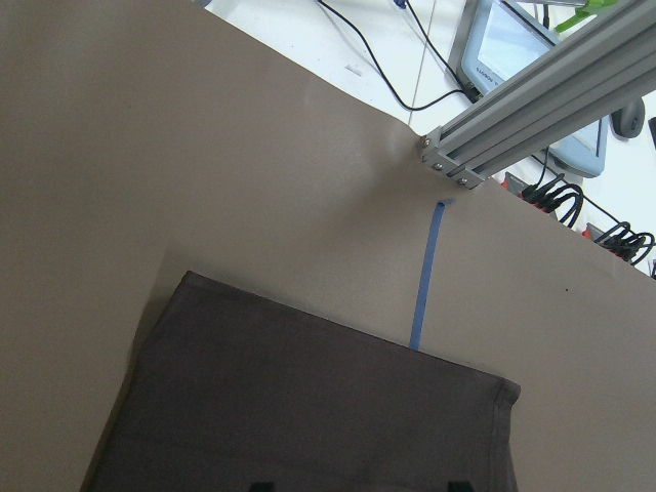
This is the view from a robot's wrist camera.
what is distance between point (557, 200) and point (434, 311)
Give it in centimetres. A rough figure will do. 33cm
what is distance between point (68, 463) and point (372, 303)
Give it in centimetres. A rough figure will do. 24cm
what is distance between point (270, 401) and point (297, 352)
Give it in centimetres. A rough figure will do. 4cm
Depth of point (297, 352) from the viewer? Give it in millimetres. 354mm
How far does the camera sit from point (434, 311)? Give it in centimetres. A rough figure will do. 43cm
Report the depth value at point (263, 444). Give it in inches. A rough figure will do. 13in
